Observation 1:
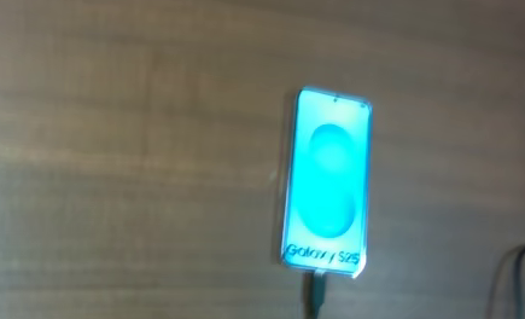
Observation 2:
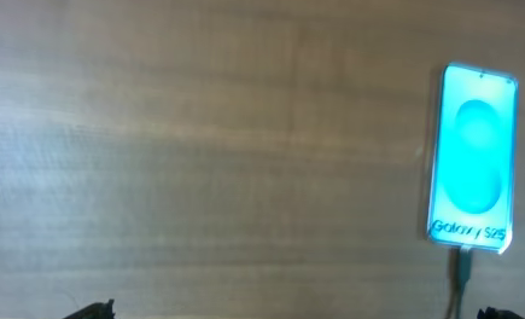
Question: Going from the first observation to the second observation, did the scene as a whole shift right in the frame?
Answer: yes

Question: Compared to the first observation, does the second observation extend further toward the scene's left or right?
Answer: left

